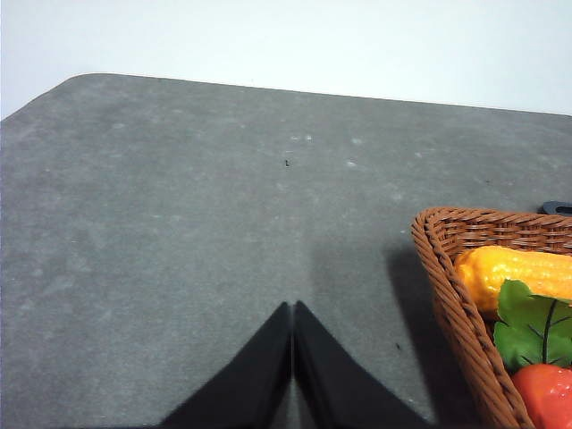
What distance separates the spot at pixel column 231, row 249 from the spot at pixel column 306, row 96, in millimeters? about 441 millimeters
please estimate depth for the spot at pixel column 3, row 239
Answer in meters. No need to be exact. about 0.31 meters
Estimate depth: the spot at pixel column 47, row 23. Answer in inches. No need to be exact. about 26 inches
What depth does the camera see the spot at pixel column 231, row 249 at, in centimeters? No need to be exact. about 34 centimeters
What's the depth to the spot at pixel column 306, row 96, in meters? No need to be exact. about 0.70 meters
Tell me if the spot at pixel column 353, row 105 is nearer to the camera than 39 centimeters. no
